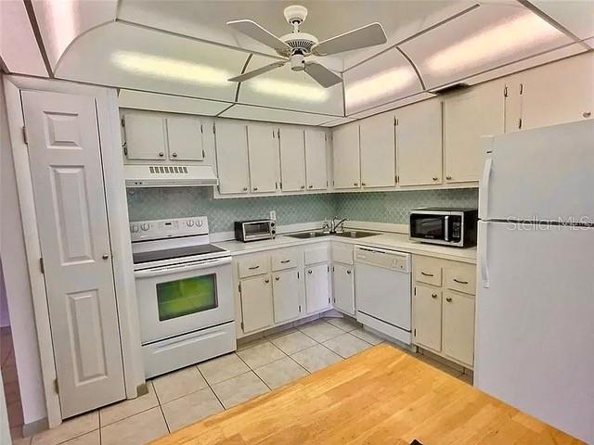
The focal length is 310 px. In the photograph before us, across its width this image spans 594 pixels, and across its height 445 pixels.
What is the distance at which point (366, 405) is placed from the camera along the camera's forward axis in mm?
1023

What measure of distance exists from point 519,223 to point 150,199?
302 centimetres

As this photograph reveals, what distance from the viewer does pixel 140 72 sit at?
84.5 inches

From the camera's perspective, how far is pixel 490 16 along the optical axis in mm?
1803

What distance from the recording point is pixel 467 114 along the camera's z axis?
253 centimetres

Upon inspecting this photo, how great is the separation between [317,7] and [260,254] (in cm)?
209

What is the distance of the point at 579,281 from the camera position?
159cm

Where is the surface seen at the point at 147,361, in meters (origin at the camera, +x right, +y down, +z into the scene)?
(-1.22, 1.13, 2.54)

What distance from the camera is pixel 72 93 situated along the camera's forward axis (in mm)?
2072

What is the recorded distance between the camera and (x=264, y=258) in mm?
3139

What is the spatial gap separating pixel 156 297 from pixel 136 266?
0.30 metres

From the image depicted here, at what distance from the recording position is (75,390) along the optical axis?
7.11 feet

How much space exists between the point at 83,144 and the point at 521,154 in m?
2.73

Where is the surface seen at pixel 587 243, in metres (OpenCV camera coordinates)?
(1.45, 0.10, 1.56)

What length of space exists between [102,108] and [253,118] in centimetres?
143

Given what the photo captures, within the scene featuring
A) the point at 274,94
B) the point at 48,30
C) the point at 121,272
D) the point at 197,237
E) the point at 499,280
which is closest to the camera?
the point at 48,30

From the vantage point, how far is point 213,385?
249 cm

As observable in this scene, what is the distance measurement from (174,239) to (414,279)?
7.59 ft

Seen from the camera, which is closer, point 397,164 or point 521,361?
point 521,361

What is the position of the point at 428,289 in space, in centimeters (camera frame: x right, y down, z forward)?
(110, 56, 261)

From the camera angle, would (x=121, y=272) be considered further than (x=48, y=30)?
Yes

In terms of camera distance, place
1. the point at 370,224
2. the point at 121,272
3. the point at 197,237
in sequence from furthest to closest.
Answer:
the point at 370,224
the point at 197,237
the point at 121,272

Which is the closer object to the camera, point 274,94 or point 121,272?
point 121,272
